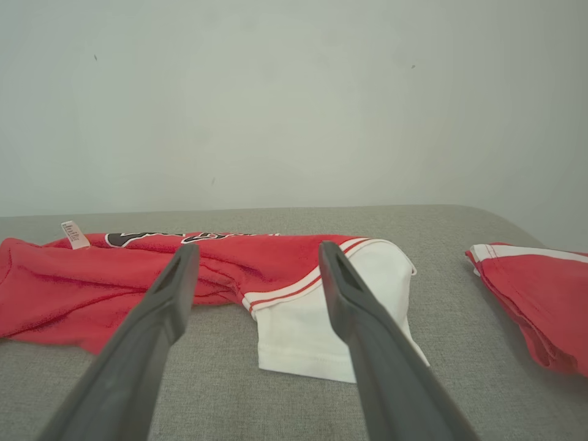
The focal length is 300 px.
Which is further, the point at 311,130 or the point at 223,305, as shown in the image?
the point at 311,130

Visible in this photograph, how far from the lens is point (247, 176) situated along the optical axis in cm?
61.8

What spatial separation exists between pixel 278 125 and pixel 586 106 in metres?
0.572

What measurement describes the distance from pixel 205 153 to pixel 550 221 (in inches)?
29.46

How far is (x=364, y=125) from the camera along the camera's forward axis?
58.8 centimetres

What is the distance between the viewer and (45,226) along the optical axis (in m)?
0.421

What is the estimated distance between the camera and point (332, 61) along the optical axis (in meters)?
0.545

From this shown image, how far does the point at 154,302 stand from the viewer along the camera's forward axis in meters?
0.078

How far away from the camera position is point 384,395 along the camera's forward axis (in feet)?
0.201

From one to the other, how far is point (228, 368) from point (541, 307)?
0.796ft

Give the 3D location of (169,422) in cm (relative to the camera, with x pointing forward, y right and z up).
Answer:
(17.8, -8.1, -13.2)

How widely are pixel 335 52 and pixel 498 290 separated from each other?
456mm

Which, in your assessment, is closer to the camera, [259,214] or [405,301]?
[405,301]

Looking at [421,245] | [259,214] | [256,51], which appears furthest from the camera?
[256,51]

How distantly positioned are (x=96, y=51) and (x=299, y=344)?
615 millimetres

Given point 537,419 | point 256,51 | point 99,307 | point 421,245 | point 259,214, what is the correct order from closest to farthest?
point 537,419 → point 99,307 → point 421,245 → point 259,214 → point 256,51

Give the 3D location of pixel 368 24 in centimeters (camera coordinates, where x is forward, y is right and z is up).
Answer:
(52.7, 12.3, 32.6)

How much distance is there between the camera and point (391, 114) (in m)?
0.583

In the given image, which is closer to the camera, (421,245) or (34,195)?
(421,245)

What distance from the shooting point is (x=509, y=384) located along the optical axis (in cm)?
20.8

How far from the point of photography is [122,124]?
0.571m

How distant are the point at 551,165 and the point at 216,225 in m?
0.664

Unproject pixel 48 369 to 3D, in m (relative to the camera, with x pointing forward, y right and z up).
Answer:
(0.205, -0.191, -0.115)
